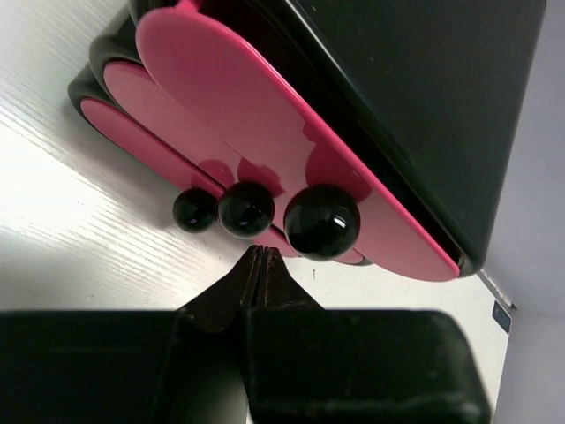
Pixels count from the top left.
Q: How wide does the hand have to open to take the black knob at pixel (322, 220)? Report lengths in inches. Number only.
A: 1.1
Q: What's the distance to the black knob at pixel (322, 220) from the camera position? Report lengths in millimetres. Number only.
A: 128
